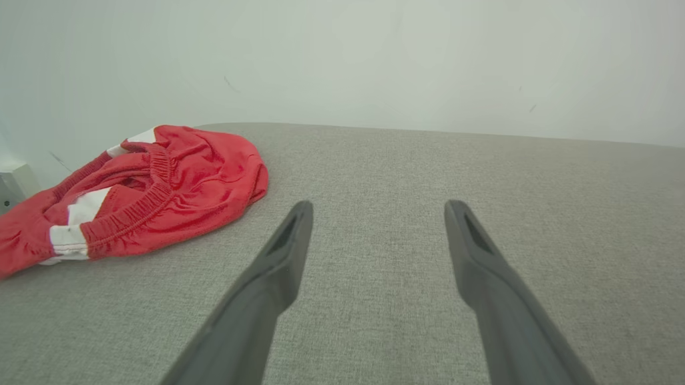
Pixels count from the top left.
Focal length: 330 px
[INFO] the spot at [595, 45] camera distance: 51.9 centimeters.
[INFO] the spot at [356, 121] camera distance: 64.7 centimeters.
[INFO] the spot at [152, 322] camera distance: 21.7 centimeters.
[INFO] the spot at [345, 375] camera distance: 18.1 centimeters.
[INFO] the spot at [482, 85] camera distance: 58.0 centimeters.
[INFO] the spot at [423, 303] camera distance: 21.0 centimeters.
